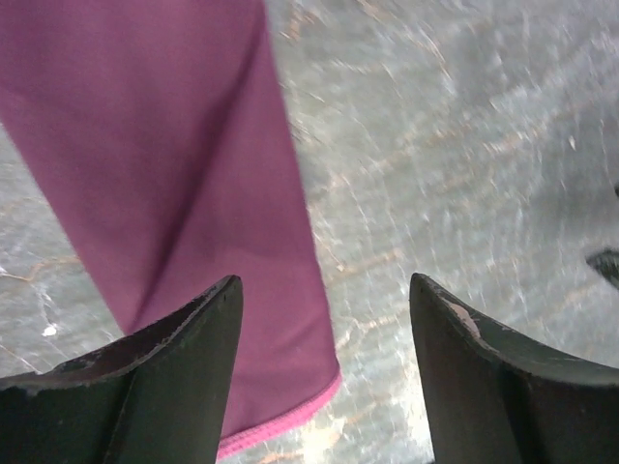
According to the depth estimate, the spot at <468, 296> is 23.9 cm from the camera.
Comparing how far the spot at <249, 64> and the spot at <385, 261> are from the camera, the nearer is the spot at <249, 64>.
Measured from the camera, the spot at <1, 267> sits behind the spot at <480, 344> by 8.2 cm.
